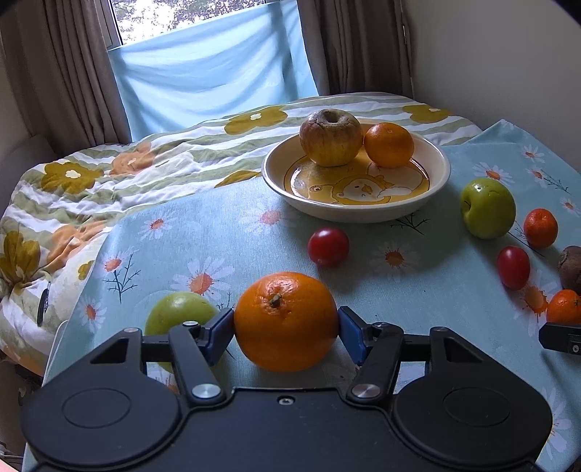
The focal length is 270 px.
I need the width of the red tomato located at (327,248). 3.1 cm
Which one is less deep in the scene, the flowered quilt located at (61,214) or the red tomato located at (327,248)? the red tomato
